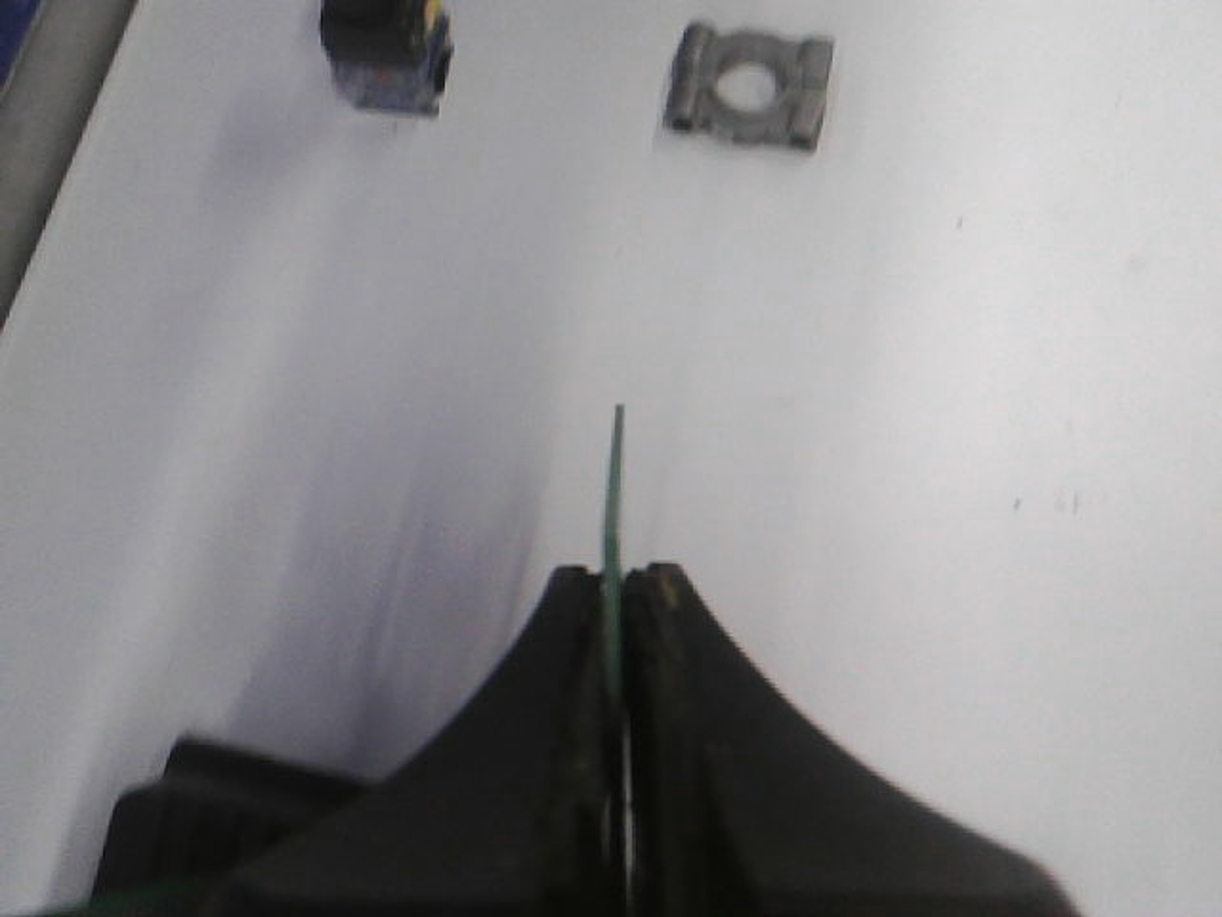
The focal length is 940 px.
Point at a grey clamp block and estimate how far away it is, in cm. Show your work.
Pixel: (799, 65)
Edges: (673, 77), (824, 95)
Span in the image = √((824 - 673)² + (95 - 77)²) = 152 px
True span ≈ 5.2 cm
Depth = focal length × true span / span in the image = 940 × 5.2 / 152 = 32.2 cm
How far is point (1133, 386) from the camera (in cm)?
29.6
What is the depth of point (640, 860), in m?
0.113
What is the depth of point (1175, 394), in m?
0.294
